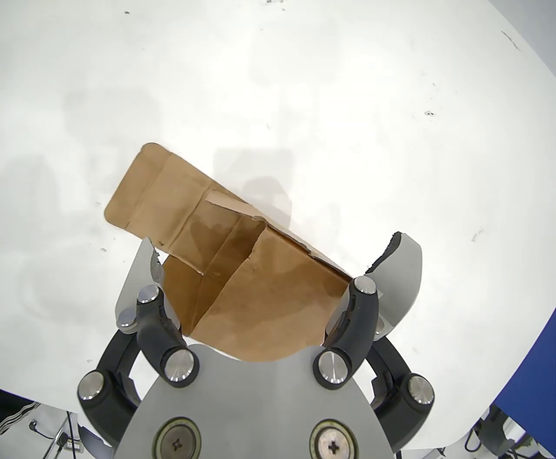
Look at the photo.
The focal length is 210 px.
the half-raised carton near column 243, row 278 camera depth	0.118 meters
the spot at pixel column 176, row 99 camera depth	0.163 meters
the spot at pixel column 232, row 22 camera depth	0.153 meters
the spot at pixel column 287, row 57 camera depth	0.163 meters
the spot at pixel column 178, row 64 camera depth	0.157 meters
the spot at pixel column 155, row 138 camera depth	0.169 meters
